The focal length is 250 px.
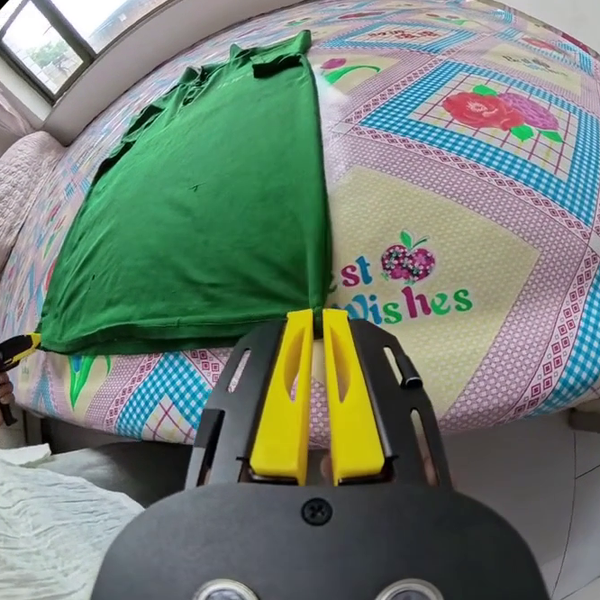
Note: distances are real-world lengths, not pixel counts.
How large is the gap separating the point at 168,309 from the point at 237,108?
1.138ft

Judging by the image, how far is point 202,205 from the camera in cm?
27.6

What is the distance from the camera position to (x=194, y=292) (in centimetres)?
23.8

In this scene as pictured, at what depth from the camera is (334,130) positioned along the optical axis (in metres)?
0.256

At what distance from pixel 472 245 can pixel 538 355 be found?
0.098m

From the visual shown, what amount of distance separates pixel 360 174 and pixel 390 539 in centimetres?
25.5

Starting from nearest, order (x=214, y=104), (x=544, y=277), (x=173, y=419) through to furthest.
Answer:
(x=544, y=277)
(x=173, y=419)
(x=214, y=104)

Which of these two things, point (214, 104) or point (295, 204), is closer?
point (295, 204)

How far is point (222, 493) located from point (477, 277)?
0.199 meters

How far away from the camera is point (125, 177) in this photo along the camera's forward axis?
1.352 feet

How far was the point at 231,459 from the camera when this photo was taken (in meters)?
0.059

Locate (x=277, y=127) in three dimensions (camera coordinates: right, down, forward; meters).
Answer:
(-0.034, -0.224, 0.291)

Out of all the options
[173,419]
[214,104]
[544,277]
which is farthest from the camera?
[214,104]

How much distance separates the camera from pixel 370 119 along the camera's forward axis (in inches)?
9.72

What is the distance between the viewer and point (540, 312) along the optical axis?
0.136 meters

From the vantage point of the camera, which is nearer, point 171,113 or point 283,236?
point 283,236

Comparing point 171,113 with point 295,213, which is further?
point 171,113

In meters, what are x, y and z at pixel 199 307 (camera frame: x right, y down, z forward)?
(-0.095, 0.006, 0.230)

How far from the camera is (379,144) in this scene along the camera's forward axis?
0.748 ft

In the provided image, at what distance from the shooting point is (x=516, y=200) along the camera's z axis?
0.535 feet

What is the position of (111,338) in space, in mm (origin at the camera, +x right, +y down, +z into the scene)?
(-238, 42, 269)

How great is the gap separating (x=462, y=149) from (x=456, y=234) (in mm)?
109

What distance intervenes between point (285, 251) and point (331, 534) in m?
0.201
